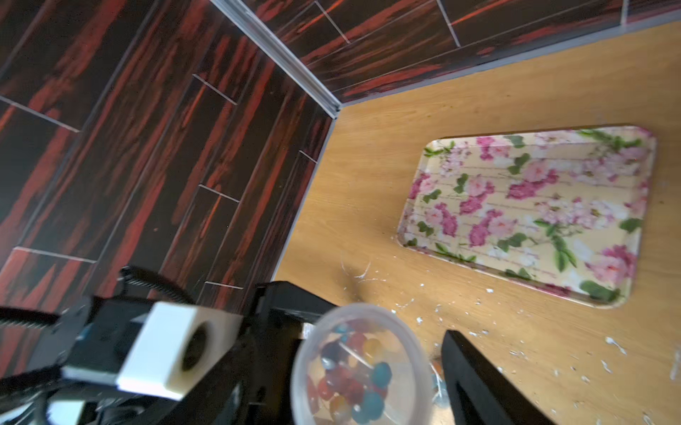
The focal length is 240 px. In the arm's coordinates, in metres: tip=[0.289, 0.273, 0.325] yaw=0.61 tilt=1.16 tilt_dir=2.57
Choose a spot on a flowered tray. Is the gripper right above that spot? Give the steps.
Flowered tray: at (526, 207)
Where the gripper would land: (513, 361)
Gap right in the picture: about 0.072 m
Gap up in the picture: about 0.179 m
Picture right, in the arm's axes = (cos(yaw), sin(yaw)) = (cos(0.61), sin(0.61)) = (0.820, 0.573)
Picture up, in the arm's axes = (-sin(yaw), cos(yaw)) = (-0.573, 0.820)
Move = gap right * picture right + gap up * picture up = 0.072 * (0.820, 0.573) + 0.179 * (-0.573, 0.820) = (-0.044, 0.188) m
New position = tip + move = (0.289, 0.273) + (-0.044, 0.188) = (0.245, 0.461) m
Length of the move = sqrt((-0.044)^2 + 0.188^2) = 0.193 m
Lined up (within 0.02 m)? 0.193 >= 0.02, so no
